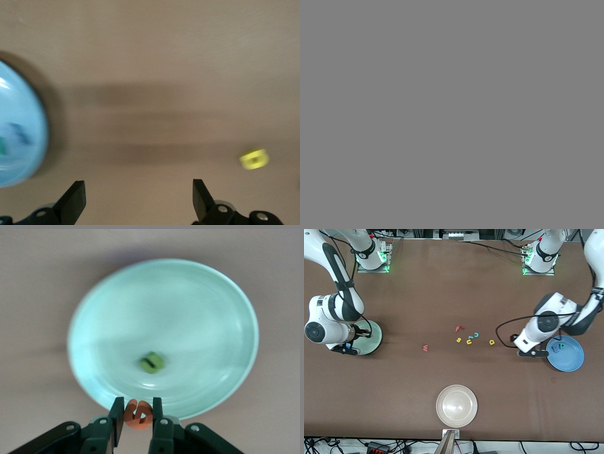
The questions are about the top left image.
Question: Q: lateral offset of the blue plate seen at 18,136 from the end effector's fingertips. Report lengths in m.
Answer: left by 0.185

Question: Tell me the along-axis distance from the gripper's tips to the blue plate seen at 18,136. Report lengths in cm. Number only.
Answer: 10.2

